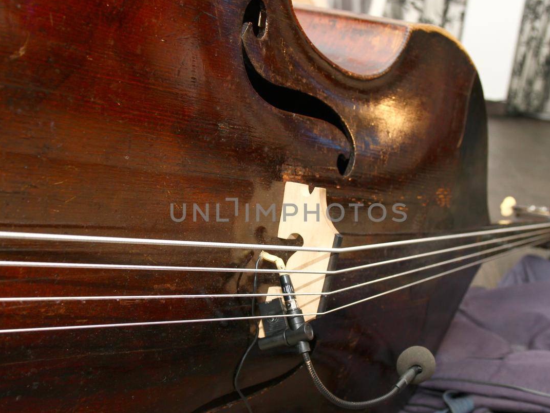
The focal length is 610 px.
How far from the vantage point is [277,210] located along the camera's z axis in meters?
0.65

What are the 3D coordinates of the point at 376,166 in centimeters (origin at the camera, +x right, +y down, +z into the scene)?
(13, -5, 77)

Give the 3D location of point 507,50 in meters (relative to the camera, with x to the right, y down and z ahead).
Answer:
(1.25, -0.84, 3.28)

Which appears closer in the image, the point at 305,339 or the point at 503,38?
the point at 305,339

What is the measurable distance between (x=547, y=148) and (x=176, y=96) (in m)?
2.61

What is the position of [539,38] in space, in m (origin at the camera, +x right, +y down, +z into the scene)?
(1.50, -0.95, 3.45)

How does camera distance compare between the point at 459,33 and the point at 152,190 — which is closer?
the point at 152,190

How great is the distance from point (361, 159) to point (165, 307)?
310 mm

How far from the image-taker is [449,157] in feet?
2.95

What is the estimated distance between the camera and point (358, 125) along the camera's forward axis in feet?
2.43

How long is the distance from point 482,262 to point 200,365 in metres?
0.62

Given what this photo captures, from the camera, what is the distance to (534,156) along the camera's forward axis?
2600 millimetres

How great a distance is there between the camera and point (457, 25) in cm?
320

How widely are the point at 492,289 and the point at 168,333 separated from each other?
3.10 feet

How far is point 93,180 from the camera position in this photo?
511 millimetres

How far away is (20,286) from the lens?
481mm

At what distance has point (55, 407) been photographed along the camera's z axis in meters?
0.52

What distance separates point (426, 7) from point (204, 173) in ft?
9.45

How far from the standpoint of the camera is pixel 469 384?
38.3 inches

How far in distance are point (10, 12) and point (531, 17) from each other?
11.2 ft

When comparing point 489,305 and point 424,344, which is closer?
point 424,344

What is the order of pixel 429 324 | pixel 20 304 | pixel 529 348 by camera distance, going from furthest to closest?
pixel 529 348
pixel 429 324
pixel 20 304

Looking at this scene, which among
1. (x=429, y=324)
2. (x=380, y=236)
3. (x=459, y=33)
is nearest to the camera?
(x=380, y=236)
